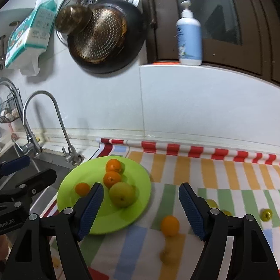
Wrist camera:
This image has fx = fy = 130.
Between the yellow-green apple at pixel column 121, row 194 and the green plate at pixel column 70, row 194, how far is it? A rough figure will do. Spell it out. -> One hundred forty millimetres
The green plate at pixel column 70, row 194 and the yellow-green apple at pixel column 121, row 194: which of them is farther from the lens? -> The green plate
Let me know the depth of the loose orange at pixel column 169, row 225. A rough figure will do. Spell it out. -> One hundred eighty millimetres
